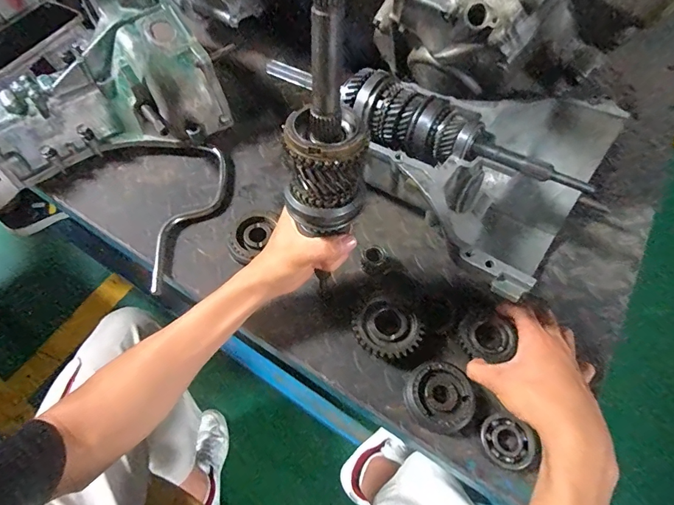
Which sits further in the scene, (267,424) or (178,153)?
(267,424)

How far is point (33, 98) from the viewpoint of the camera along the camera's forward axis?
0.52m

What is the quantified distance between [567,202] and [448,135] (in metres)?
0.21

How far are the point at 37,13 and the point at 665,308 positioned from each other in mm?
2155

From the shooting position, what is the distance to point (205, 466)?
2.946ft

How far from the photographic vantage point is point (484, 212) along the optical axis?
0.56 m

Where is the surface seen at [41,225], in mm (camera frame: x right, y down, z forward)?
(-743, -68, 987)

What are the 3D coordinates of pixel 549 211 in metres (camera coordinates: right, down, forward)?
(0.282, -0.055, 0.555)

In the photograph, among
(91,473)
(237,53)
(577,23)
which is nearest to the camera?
(91,473)

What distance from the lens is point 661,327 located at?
1698 millimetres

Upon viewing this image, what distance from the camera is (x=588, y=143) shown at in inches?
20.37

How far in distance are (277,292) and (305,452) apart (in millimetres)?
726

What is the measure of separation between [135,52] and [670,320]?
203.5 cm

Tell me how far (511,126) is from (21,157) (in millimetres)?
640

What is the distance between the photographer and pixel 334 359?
48.9cm

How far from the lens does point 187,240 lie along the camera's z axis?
1.717 feet

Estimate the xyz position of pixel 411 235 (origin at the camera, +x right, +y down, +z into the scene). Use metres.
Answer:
(0.099, -0.024, 0.550)

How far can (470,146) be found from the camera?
1.487 feet

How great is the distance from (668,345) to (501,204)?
5.083 ft

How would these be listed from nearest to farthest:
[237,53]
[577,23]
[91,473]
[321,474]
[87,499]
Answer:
1. [91,473]
2. [577,23]
3. [87,499]
4. [237,53]
5. [321,474]

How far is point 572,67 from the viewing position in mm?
490

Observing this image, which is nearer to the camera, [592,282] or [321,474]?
[592,282]

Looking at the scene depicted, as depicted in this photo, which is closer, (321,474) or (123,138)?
(123,138)
